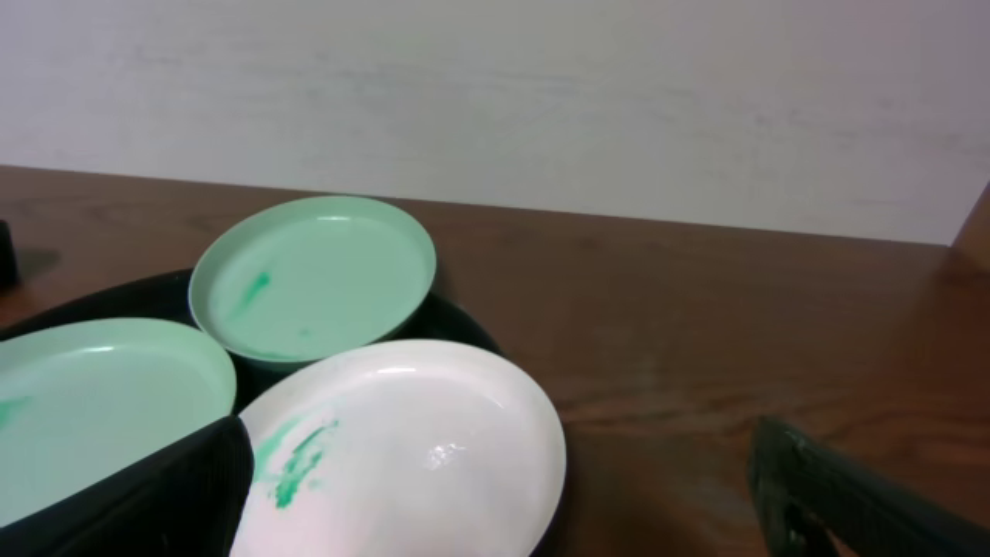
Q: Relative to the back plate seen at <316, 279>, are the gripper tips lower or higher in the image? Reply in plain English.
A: In the image, the gripper tips appear lower than the back plate seen at <316, 279>.
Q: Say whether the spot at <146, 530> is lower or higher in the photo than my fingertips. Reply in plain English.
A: The spot at <146, 530> is lower in the photo.
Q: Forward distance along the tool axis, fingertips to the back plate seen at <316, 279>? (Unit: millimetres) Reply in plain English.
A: The remaining forward travel before the fingers are even with the back plate seen at <316, 279> is 293 millimeters.
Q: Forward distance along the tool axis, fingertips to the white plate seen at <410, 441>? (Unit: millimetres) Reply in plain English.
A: The remaining forward travel before the fingers are even with the white plate seen at <410, 441> is 150 millimeters.
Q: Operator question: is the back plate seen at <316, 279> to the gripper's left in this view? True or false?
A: true
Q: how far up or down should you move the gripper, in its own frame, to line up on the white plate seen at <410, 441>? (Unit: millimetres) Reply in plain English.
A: The up/down offset of the white plate seen at <410, 441> from the tool axis, in the gripper's frame, is 134 millimeters down.
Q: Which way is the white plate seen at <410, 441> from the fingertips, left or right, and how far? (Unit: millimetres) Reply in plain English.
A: The horizontal offset in the image from the tool tip to the white plate seen at <410, 441> is 47 millimeters left.
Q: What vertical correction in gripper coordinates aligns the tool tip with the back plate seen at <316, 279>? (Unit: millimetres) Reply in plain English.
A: The TCP, moving up or down in the end effector's frame to center on the back plate seen at <316, 279>, needs to go 98 millimeters down.
